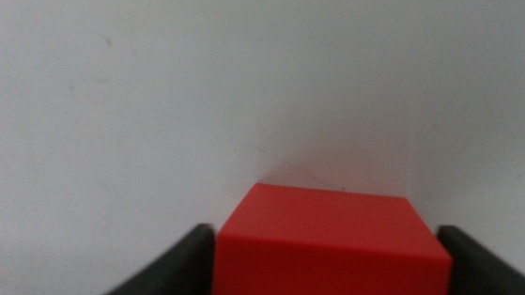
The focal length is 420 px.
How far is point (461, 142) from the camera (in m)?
0.132
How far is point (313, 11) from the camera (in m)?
0.132
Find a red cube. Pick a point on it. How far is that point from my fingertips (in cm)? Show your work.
Where the fingertips would meet: at (320, 259), depth: about 11.9 cm
Red cube: at (329, 251), depth: about 9.3 cm
Ahead = object depth - fingertip depth = 9.3 - 11.9 = -2.6 cm
Right of the fingertips: about 0.0 cm
Down from the fingertips: about -0.9 cm
Straight-line distance = sqrt(ahead^2 + right^2 + down^2) = sqrt((-2.6)^2 + 0.0^2 + (-0.9)^2) = 2.8 cm
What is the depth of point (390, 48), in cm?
13.1
